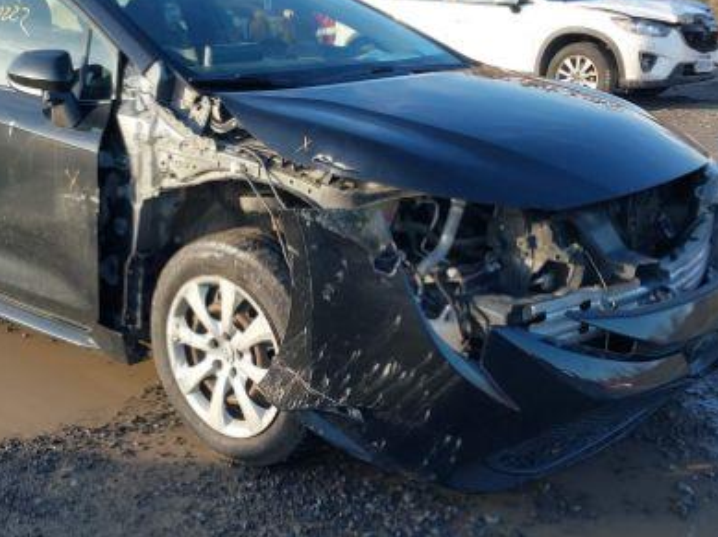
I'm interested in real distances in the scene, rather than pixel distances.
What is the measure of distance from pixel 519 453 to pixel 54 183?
77.0 inches

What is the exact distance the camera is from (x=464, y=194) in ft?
9.73

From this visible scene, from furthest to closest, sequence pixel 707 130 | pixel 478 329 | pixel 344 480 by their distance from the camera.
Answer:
1. pixel 707 130
2. pixel 344 480
3. pixel 478 329

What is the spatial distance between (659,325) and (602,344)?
0.60 feet

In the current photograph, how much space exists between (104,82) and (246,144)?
72 cm

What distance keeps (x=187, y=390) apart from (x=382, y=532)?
887 mm

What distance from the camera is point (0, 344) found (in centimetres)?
473

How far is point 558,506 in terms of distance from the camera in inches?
131

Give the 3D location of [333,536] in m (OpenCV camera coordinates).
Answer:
(-0.08, 0.81, 3.13)

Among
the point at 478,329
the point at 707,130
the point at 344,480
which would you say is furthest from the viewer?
the point at 707,130

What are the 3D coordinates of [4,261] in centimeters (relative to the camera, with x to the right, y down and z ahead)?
(-143, -3, 406)

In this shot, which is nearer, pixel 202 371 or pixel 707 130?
pixel 202 371

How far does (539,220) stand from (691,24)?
30.8ft

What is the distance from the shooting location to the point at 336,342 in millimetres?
2989

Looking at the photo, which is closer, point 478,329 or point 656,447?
point 478,329

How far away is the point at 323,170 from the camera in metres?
3.16

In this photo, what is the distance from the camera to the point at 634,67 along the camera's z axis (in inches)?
444

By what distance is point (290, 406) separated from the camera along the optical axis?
3.11m

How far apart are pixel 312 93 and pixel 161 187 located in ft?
2.08

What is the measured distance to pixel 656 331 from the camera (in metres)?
3.08

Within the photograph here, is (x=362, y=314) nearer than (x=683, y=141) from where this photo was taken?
Yes

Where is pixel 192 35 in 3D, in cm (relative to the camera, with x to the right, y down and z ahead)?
(-63, -89, 387)

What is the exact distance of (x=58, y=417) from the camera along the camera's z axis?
156 inches
